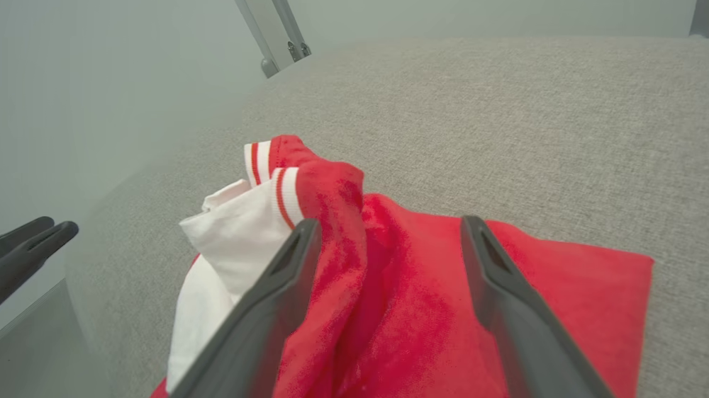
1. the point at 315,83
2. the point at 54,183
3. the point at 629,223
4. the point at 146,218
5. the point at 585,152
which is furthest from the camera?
the point at 54,183

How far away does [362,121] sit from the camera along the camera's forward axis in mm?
323

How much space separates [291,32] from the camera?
112.9 cm

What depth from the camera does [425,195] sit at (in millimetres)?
222

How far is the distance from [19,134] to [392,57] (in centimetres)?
77.8

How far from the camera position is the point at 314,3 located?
100.0 cm

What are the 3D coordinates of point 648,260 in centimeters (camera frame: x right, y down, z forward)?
(12.2, 2.6, 13.4)

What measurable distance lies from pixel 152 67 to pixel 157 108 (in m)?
0.099

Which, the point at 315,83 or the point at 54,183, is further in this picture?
the point at 54,183

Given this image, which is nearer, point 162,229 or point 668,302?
point 668,302

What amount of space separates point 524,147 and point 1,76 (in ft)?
3.049

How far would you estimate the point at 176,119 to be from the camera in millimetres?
946

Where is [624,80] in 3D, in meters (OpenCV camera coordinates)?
(0.199, -0.088, 0.239)

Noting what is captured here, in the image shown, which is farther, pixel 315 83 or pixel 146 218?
pixel 315 83

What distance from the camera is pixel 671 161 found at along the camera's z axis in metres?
0.172

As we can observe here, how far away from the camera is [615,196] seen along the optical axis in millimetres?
170

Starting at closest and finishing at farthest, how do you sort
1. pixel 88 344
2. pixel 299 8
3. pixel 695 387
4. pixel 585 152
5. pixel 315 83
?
pixel 695 387 < pixel 585 152 < pixel 88 344 < pixel 315 83 < pixel 299 8

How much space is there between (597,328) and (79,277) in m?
0.420

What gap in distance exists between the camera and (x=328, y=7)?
973mm

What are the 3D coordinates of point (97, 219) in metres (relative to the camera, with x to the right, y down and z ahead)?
(-0.292, 0.023, 0.407)

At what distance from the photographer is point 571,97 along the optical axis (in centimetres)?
24.3

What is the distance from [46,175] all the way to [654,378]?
1.008 m

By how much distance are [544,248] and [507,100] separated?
158mm
